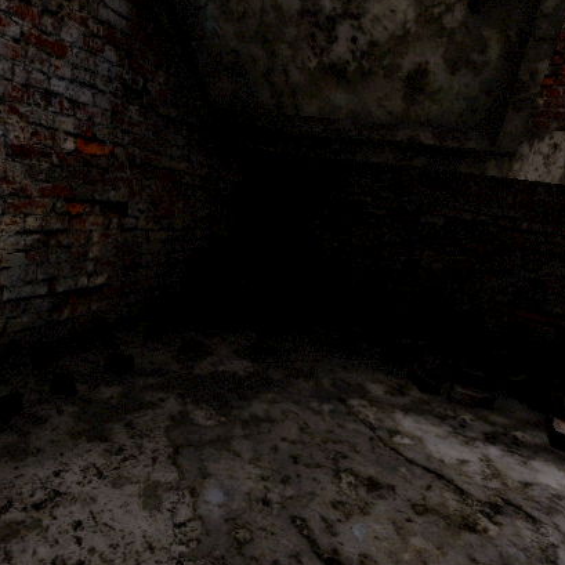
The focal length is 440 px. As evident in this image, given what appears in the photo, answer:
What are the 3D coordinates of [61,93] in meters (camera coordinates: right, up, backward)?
(-1.24, 1.04, -2.54)

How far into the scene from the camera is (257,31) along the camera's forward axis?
9.84 feet

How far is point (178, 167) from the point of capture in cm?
369

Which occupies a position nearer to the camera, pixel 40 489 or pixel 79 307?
pixel 40 489

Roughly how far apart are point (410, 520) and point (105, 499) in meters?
1.16

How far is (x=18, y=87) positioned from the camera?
230 centimetres

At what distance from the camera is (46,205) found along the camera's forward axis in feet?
8.41

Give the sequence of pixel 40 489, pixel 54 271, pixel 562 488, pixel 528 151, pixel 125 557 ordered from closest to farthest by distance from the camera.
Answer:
1. pixel 125 557
2. pixel 40 489
3. pixel 562 488
4. pixel 54 271
5. pixel 528 151

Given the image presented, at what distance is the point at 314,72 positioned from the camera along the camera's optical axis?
3.12 metres

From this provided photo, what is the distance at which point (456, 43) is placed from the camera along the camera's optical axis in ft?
8.65

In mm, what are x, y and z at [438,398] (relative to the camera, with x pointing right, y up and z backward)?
(1037, -795, -2943)

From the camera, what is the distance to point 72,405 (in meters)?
2.06

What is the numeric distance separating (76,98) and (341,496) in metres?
2.57

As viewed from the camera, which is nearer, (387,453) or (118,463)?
(118,463)

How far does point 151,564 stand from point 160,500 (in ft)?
0.93

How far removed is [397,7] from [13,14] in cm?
196

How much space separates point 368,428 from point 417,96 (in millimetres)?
2116

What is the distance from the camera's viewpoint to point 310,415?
2.39 m

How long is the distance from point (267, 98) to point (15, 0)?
1.71 m

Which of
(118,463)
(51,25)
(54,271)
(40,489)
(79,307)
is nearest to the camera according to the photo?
(40,489)

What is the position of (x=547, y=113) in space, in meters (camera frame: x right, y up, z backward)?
(2.49, 1.55, -4.48)

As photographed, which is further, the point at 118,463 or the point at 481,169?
the point at 481,169

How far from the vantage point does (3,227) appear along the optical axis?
7.66ft
